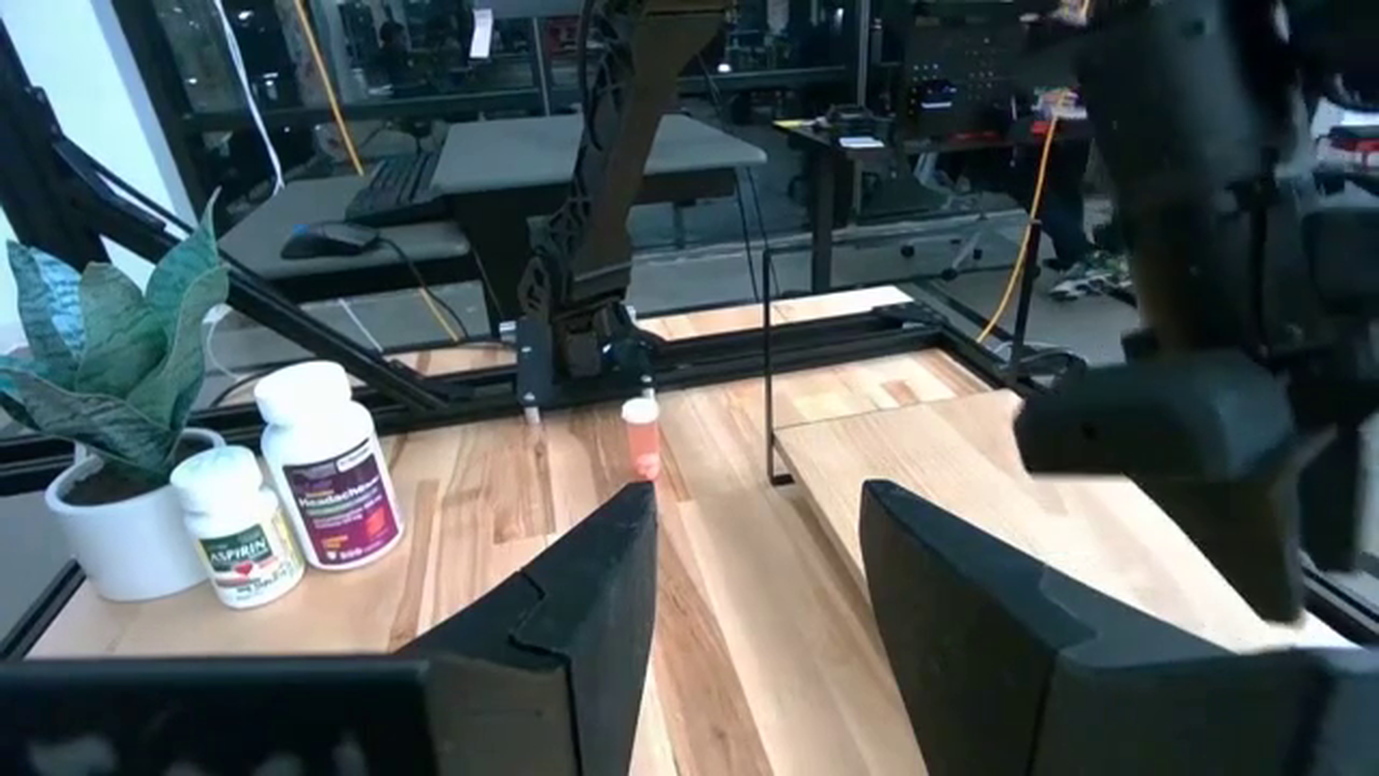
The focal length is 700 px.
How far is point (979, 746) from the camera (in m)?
0.070
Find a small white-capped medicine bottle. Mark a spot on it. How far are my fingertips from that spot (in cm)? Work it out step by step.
Where the fingertips would meet: pixel (770, 509), depth ≈ 10.9 cm
Small white-capped medicine bottle: pixel (324, 453), depth ≈ 42.3 cm
Ahead = object depth - fingertip depth = 42.3 - 10.9 = 31.4 cm
Right of the fingertips ≈ -24.2 cm
Down from the fingertips ≈ 2.0 cm
Straight-line distance = sqrt(ahead^2 + right^2 + down^2) = sqrt(31.4^2 + (-24.2)^2 + 2.0^2) = 39.7 cm
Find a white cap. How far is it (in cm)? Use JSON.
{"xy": [304, 389], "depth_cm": 42.1}
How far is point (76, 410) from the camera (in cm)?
39.9
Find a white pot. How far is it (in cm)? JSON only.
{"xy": [126, 537], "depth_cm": 42.8}
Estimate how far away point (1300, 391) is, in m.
0.190
